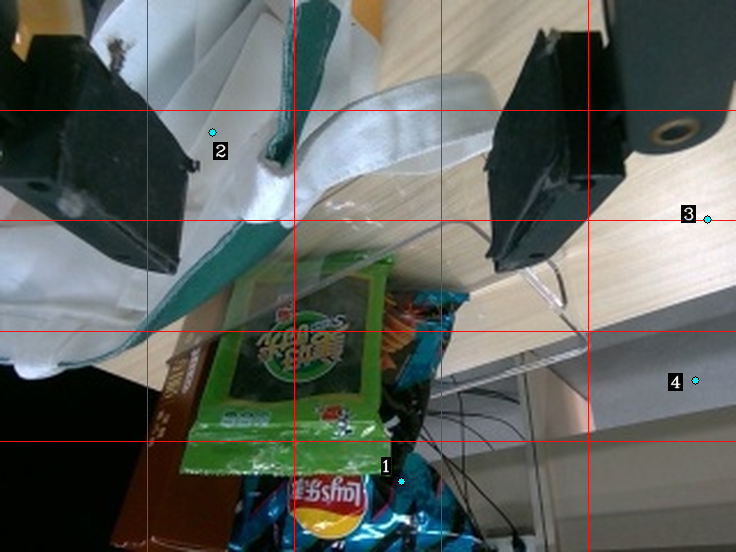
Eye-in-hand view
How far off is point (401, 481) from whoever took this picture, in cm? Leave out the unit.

29.6

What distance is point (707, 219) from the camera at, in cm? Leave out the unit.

32.1

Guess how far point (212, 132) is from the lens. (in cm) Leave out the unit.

26.5

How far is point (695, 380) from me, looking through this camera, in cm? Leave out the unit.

183.9

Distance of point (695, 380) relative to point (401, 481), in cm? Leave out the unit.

197.8

